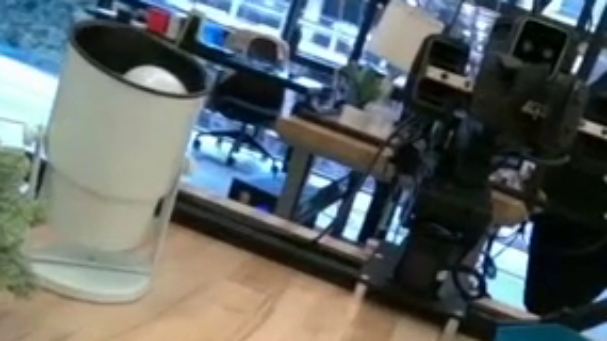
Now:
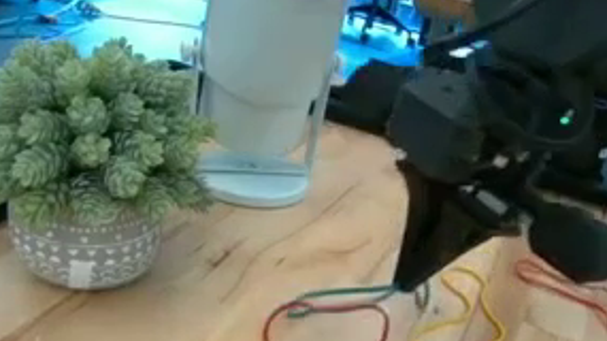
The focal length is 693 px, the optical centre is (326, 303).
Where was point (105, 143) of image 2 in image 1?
out of view
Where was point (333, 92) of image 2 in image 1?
[183, 196]
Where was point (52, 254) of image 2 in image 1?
out of view
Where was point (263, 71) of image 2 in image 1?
[108, 163]
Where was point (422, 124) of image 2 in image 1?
moved
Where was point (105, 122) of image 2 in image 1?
out of view
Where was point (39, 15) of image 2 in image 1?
out of view
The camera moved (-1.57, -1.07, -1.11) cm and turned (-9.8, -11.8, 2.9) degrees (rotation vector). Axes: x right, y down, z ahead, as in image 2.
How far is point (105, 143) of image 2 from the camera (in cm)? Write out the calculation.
Match in image 1: out of view, so can't triangulate
Depth by eye ≈ 36.6 cm
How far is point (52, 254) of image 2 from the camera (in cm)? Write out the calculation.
Match in image 1: out of view, so can't triangulate
Depth by eye ≈ 40.2 cm
